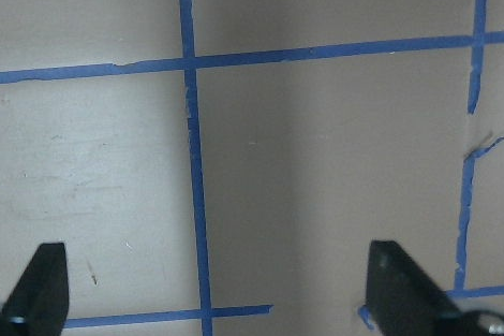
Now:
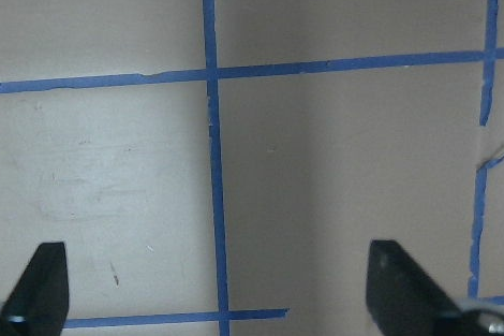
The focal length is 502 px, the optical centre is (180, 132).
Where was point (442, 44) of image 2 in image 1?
[429, 29]
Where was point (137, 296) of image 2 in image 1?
[116, 296]
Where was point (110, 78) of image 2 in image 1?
[82, 69]
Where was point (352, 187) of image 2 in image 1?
[337, 179]
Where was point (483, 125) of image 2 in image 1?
[470, 112]
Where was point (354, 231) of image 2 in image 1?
[339, 224]
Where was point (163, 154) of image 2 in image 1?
[140, 148]
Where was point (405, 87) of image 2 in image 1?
[391, 75]
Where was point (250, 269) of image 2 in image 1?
[233, 266]
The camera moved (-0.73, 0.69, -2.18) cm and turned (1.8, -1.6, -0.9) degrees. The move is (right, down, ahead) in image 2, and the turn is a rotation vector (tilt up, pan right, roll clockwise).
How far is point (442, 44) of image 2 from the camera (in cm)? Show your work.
Match in image 1: (429, 29)
Lens distortion: small
With the camera's turn undone = (429, 29) rotated by (-1.8, 1.6, 0.9) degrees = (447, 48)
Shift in x = 447 - 442 = 5 px, too small to triangulate
Estimated depth: about 43.0 cm
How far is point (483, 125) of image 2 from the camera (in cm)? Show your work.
Match in image 1: (470, 112)
Lens distortion: small
With the camera's turn undone = (470, 112) rotated by (-1.8, 1.6, 0.9) degrees = (489, 132)
Shift in y = 132 - 125 = 7 px, too small to triangulate
Estimated depth: about 44.4 cm
